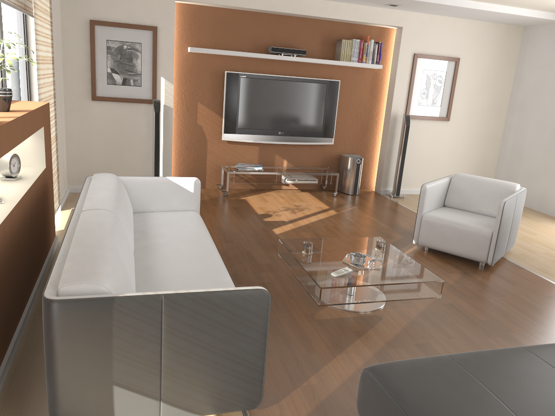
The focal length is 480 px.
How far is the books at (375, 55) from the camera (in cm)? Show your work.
Opposite edges: (377, 43), (373, 64)
Physical span ≈ 29.2 cm
Span in the image = √((377 − 373)² + (64 − 43)²) = 21 px
Distance from the camera = focal length × physical span / span in the image = 480 × 29.2 / 21 = 667.4 cm
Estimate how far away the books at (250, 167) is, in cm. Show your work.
Opposite edges: (235, 166), (262, 167)
Physical span ≈ 35.5 cm
Span in the image = √((262 − 235)² + (167 − 166)²) = 27 px
Distance from the camera = focal length × physical span / span in the image = 480 × 35.5 / 27 = 631.1 cm
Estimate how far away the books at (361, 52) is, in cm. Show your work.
Opposite edges: (362, 39), (359, 62)
Physical span ≈ 31.5 cm
Span in the image = √((362 − 359)² + (62 − 39)²) = 23 px
Distance from the camera = focal length × physical span / span in the image = 480 × 31.5 / 23 = 657.4 cm
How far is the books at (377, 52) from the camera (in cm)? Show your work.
Opposite edges: (379, 42), (375, 64)
Physical span ≈ 30.5 cm
Span in the image = √((379 − 375)² + (64 − 42)²) = 22 px
Distance from the camera = focal length × physical span / span in the image = 480 × 30.5 / 22 = 665.5 cm
